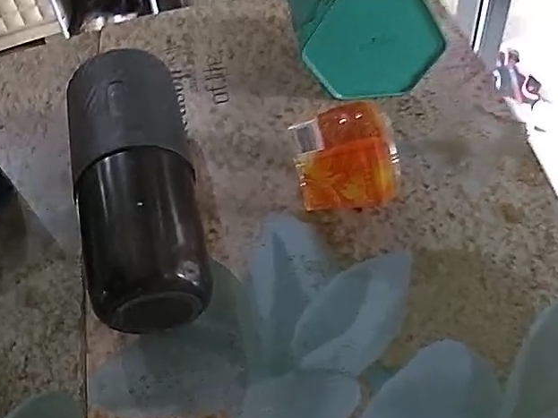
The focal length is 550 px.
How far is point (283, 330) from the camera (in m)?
0.313
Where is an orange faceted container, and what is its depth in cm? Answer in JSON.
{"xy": [347, 160], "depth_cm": 29.8}
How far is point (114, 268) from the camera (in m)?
0.275
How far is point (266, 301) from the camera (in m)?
0.323
